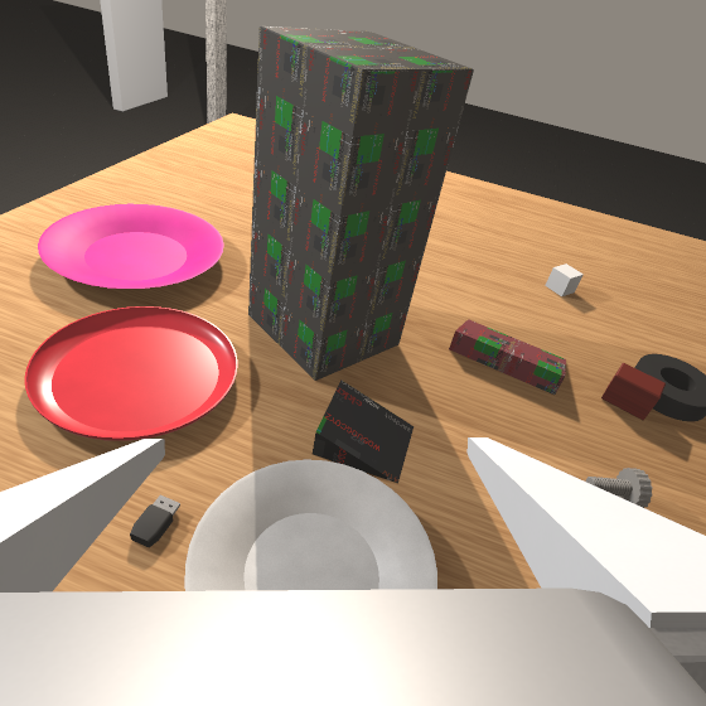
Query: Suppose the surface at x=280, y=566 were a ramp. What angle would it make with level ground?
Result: approximately 0°
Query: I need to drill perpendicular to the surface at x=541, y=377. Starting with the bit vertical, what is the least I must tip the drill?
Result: approximately 90°
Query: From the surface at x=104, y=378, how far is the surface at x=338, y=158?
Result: approximately 0.237 m
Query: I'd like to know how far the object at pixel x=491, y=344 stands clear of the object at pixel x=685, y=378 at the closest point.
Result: approximately 0.061 m
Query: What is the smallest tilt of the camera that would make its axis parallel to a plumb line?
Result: approximately 51°
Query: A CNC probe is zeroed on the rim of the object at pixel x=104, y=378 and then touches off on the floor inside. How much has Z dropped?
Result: approximately 0.010 m
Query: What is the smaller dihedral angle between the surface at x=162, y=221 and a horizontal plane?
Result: approximately 23°
